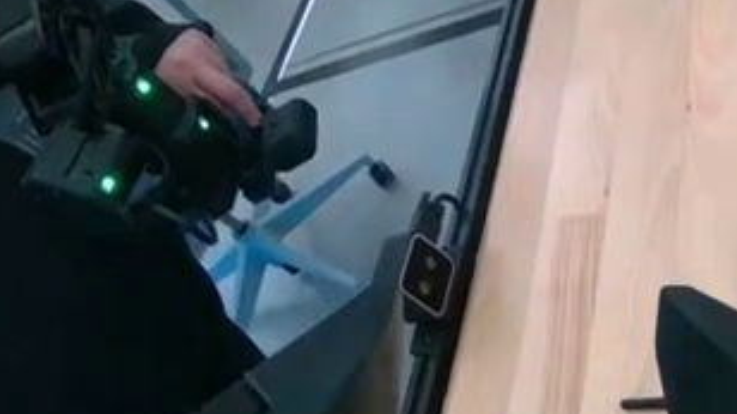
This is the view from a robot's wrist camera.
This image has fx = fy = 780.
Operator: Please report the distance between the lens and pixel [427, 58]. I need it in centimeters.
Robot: 226 cm.
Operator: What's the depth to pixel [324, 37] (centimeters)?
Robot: 273 cm.
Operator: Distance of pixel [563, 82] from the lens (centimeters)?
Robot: 57 cm.
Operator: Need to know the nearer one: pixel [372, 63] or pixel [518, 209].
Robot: Pixel [518, 209].
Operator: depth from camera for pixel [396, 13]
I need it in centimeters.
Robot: 252 cm.
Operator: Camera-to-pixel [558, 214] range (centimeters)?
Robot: 50 cm.
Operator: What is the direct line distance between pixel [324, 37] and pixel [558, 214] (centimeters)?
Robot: 232 cm.
